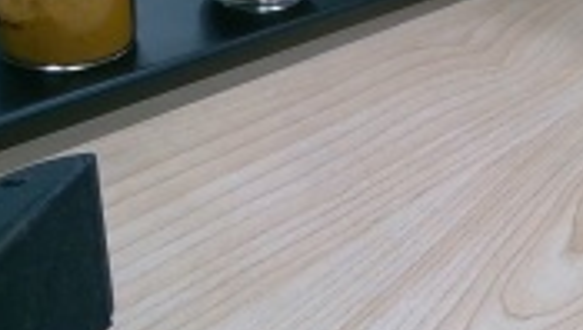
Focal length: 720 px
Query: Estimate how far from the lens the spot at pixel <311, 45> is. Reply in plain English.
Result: The distance between the lens and the spot at pixel <311, 45> is 14.1 in.
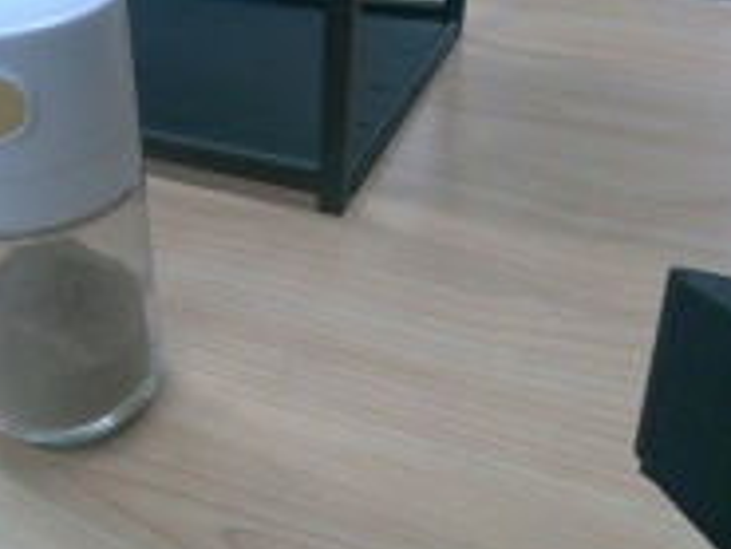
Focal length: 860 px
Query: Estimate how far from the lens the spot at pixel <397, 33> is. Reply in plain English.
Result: The distance between the lens and the spot at pixel <397, 33> is 19.6 in.
